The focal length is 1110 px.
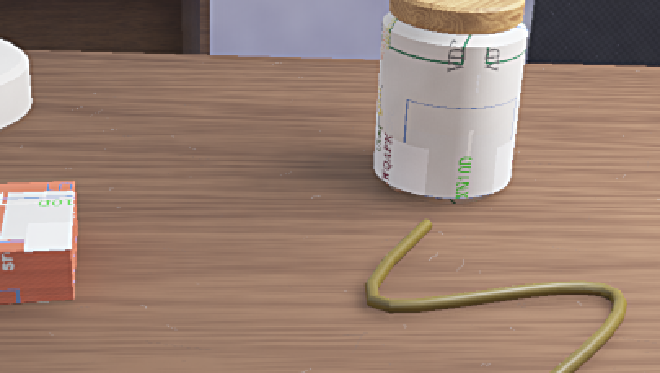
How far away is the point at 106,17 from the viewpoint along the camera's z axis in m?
2.26

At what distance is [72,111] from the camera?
28.78 inches

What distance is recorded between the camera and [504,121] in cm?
61.2

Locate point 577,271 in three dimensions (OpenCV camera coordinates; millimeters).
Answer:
(127, 43, 559)

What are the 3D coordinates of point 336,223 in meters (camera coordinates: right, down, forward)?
(0.004, 0.020, 0.598)

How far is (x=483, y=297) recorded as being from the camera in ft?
1.71

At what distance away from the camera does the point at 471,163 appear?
2.006 feet

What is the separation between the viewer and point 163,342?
1.599 feet

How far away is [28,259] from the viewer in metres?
0.50

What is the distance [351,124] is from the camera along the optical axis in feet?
2.40
